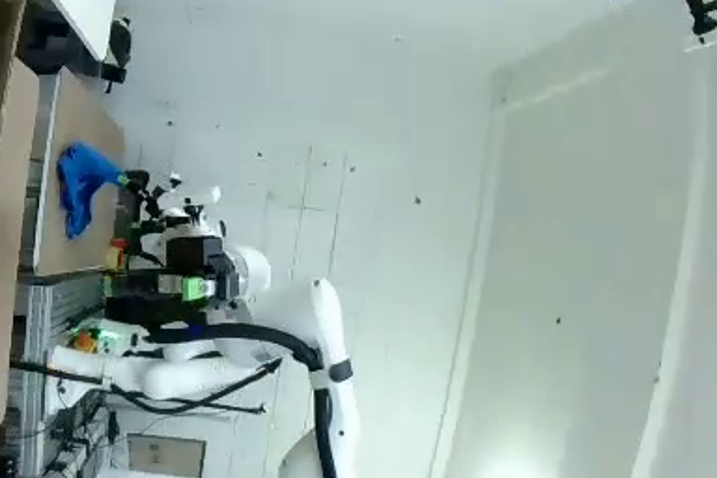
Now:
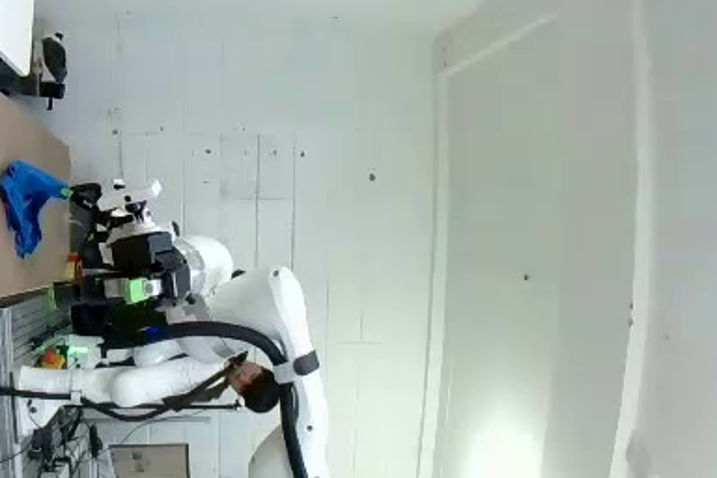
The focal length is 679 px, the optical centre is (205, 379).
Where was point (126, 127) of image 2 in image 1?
[181, 120]
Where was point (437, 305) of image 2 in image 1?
[465, 336]
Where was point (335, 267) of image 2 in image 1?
[370, 286]
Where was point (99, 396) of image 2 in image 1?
[130, 385]
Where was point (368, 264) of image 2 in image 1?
[403, 286]
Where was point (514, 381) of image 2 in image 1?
[533, 422]
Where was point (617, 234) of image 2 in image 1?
[654, 292]
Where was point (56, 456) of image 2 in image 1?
[76, 437]
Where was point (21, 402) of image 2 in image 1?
[51, 381]
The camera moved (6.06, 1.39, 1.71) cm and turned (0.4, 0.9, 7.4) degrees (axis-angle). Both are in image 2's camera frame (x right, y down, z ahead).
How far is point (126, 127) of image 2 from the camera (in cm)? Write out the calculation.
In image 1: (181, 120)
Lens distortion: too large to triangulate
Depth by eye ~ 311.7 cm
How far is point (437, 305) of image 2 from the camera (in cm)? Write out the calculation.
In image 1: (465, 336)
Lens distortion: too large to triangulate
Depth by eye ~ 334.4 cm
